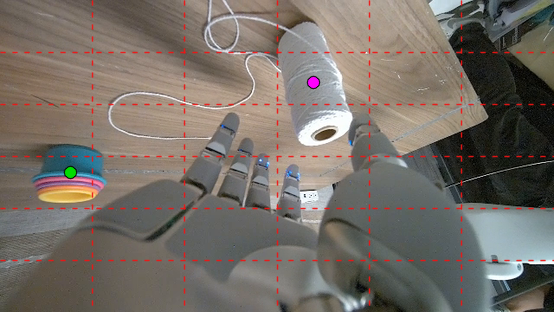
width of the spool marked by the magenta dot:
5.1 centimeters.
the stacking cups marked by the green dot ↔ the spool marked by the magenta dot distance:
32.4 centimeters.
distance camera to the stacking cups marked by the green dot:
25.3 centimeters.
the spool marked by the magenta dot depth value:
16.1 centimeters.
